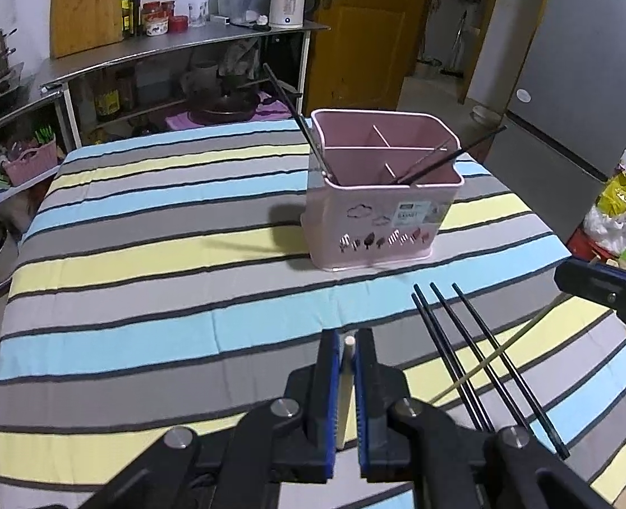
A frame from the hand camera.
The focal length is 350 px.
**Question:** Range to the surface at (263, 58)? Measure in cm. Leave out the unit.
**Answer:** 163

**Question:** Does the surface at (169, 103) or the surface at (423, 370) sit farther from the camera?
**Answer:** surface at (169, 103)

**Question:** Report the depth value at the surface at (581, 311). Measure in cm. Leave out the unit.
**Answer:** 35

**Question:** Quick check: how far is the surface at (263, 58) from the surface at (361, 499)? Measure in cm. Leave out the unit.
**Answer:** 190

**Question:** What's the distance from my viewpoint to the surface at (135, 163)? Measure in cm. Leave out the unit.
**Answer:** 49

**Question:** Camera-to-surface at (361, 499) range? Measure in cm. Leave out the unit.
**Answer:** 22

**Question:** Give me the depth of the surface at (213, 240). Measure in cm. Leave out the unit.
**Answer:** 38

